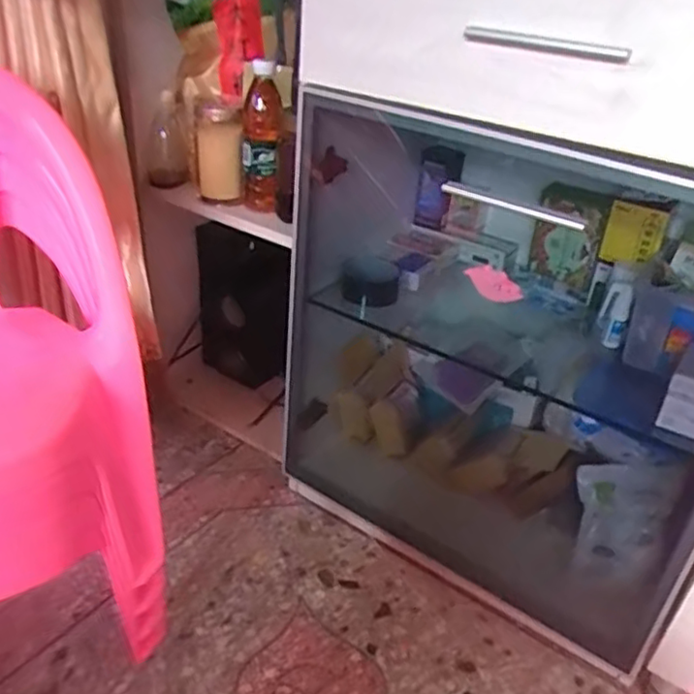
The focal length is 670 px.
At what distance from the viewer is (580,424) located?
95.0 cm

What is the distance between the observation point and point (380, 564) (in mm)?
1026

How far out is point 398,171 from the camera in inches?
42.69

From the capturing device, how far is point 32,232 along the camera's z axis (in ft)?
2.686

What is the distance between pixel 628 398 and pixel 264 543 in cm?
57.4

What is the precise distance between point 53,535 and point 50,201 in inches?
15.91

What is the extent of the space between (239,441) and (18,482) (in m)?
0.624

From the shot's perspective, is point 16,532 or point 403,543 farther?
point 403,543

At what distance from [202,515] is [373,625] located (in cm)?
32.6

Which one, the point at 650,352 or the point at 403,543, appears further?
the point at 403,543

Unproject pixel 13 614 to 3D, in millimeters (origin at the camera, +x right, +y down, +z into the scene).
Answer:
(-450, 360, 901)

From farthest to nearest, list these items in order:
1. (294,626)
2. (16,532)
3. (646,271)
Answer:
(294,626) → (646,271) → (16,532)

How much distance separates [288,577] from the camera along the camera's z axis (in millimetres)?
989

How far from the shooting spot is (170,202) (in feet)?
3.455

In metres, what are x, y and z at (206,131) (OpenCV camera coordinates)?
(-0.207, -0.319, 0.991)

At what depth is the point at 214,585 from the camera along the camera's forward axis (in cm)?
96.3

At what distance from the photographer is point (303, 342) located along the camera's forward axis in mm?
1013

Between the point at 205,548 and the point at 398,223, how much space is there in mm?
614

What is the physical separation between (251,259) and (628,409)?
0.718 meters

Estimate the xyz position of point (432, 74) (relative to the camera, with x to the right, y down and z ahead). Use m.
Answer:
(0.091, -0.290, 0.710)

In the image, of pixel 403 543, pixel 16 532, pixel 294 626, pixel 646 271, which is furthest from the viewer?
pixel 403 543

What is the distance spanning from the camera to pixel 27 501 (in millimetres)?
626

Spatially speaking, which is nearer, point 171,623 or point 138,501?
point 138,501
